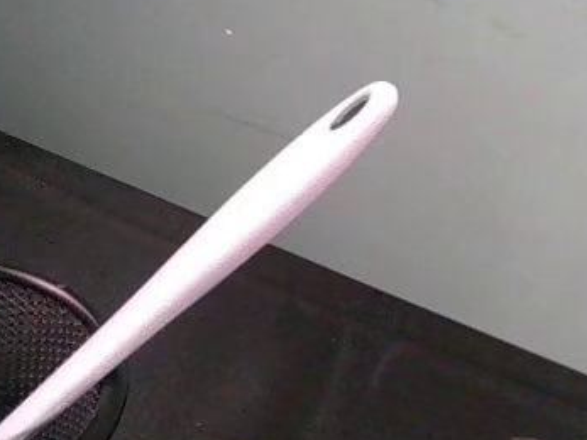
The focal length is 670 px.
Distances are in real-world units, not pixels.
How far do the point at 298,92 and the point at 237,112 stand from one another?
78 millimetres

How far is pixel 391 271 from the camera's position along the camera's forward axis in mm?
750

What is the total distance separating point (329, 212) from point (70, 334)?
57.2 cm

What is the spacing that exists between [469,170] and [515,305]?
0.161 meters

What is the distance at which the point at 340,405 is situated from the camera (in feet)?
1.050

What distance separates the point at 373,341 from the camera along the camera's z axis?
14.20 inches

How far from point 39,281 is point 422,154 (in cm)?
54.2

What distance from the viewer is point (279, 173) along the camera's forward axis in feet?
0.478

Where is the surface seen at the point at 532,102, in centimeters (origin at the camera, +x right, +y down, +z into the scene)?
(22.8, -11.3, 62.4)

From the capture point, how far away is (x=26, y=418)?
0.546 feet

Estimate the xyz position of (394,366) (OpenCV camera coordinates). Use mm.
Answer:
(54, 77, 348)

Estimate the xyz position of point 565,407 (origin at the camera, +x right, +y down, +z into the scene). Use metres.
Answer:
(0.144, 0.099, 0.343)

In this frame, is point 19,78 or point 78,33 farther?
point 19,78

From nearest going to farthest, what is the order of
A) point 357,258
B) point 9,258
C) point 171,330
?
point 171,330
point 9,258
point 357,258

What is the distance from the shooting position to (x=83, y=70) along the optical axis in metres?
0.797

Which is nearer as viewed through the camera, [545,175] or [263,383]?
[263,383]

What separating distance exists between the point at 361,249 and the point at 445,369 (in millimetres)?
404

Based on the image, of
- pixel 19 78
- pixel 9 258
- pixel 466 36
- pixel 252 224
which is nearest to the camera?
pixel 252 224

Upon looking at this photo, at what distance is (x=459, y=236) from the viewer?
70.3 cm

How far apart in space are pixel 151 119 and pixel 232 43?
0.143 metres

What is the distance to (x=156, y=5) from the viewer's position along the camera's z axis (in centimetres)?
73.1

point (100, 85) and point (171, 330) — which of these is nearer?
point (171, 330)

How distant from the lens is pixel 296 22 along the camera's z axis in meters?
0.680
